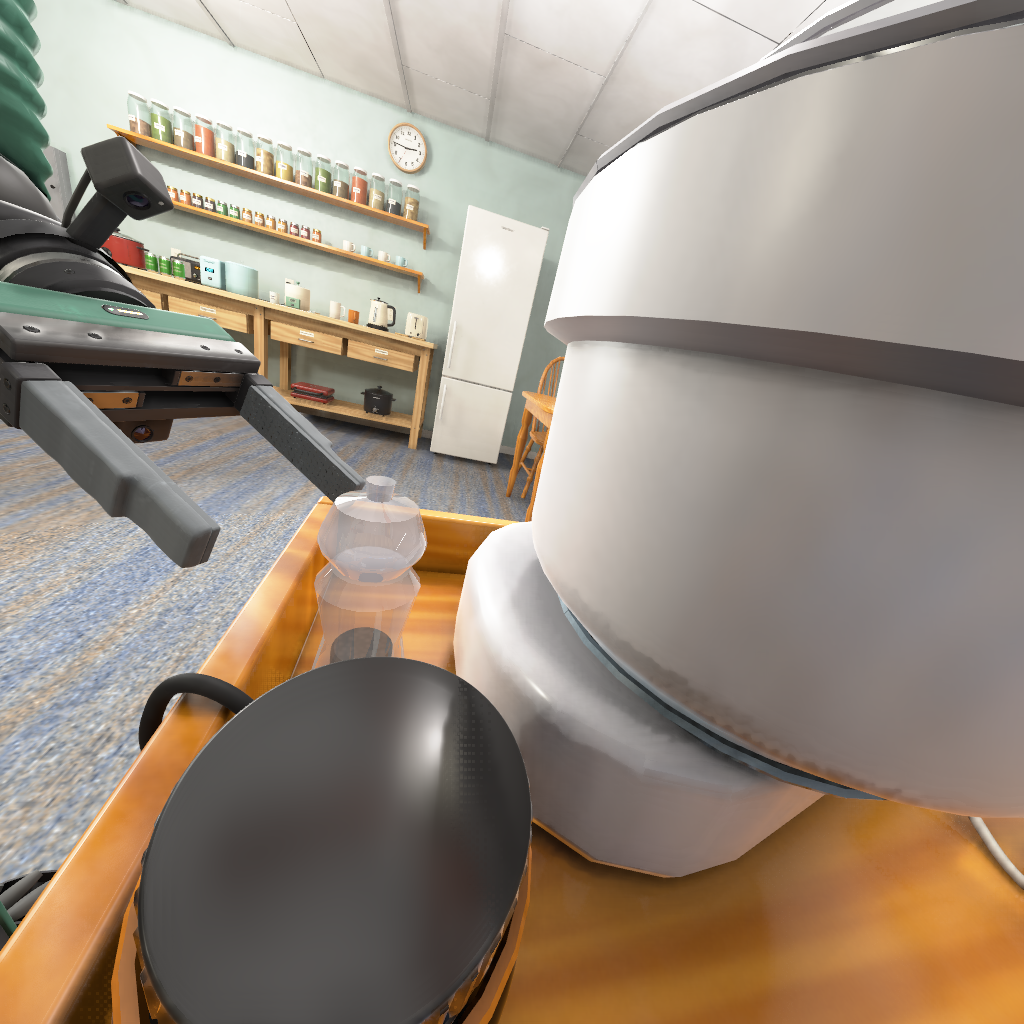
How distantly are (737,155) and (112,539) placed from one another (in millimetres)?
1975

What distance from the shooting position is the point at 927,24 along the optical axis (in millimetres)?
64

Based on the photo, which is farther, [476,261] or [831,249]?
[476,261]

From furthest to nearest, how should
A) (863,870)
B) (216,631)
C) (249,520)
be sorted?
(249,520) > (216,631) > (863,870)

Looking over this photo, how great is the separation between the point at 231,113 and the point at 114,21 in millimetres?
754

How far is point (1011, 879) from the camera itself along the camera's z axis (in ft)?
0.737

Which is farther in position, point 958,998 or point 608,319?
point 958,998

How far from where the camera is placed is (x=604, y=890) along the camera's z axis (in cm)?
17.4

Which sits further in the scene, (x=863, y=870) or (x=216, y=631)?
(x=216, y=631)

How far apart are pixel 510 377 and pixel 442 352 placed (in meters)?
0.907

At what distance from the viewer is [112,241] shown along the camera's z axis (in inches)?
105.99

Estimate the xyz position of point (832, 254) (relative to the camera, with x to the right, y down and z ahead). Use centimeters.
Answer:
(6.4, -5.1, 7.5)

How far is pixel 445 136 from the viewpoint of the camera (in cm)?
301.4

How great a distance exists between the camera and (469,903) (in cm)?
7.1

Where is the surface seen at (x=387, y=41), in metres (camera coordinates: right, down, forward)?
(-0.752, -2.841, 2.286)

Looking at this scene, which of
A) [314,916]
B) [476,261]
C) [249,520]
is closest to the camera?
[314,916]

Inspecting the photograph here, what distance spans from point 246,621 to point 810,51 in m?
0.266

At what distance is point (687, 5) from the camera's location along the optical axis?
5.402 ft

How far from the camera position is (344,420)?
12.279 ft

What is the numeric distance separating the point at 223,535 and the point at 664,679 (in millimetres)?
1873

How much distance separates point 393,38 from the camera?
2.234m

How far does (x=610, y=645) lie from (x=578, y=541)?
4.3 centimetres

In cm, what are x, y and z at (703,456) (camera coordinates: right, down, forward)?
(5.6, -1.6, 11.0)
